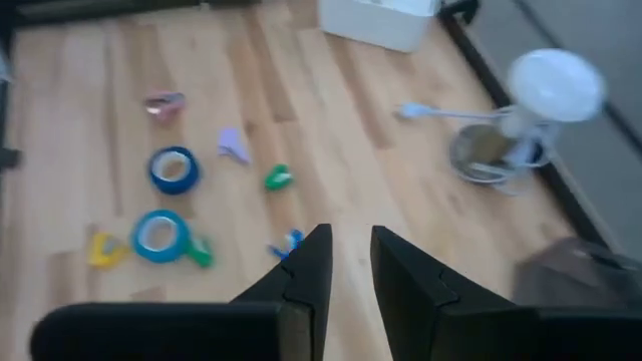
Which would the camera see as farther away: pixel (537, 175) or pixel (430, 37)?
Options: pixel (537, 175) | pixel (430, 37)
Answer: pixel (430, 37)
how far is pixel (537, 175) from pixel (384, 222) in real life
Options: 14in | 7in | 5in | 10in
Answer: 10in
Let me know the depth of pixel (443, 226).
Options: 17in | 37in | 8in
Answer: 17in
Give the depth of pixel (196, 201) relative to the camera.
Options: 17in | 29in | 10in
Answer: 17in
